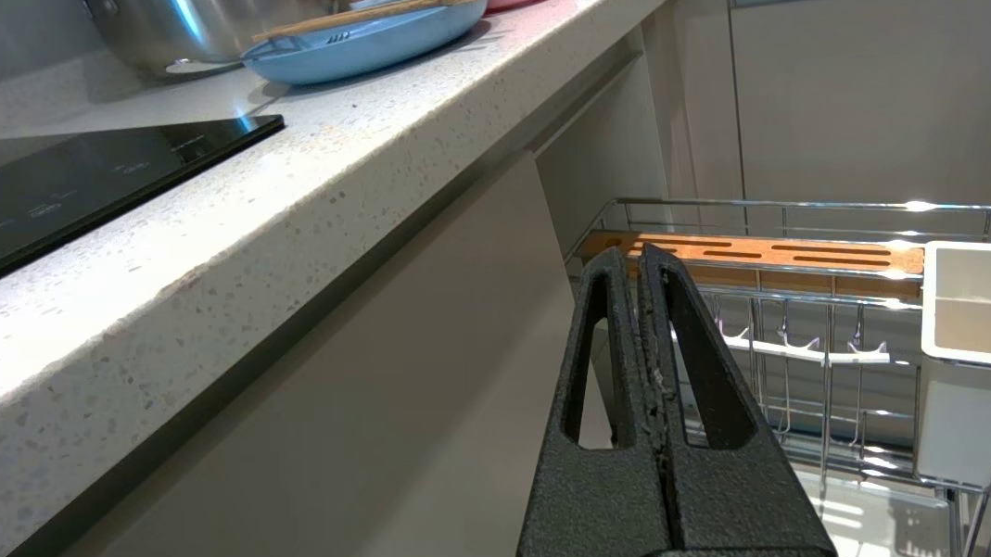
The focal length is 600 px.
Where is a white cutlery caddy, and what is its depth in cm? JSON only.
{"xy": [974, 376], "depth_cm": 46.3}
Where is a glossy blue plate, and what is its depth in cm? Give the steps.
Location: (340, 52)
Edges: (252, 69), (475, 23)
Size in pixels = √((475 − 252)² + (69 − 23)²) = 228 px
Physical size ≈ 16.2 cm
Distance from the camera = focal length × physical size / size in pixels = 600 × 16.2 / 228 = 42.6 cm
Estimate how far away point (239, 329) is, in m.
0.233
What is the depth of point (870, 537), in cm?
75.7
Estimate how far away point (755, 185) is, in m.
0.789
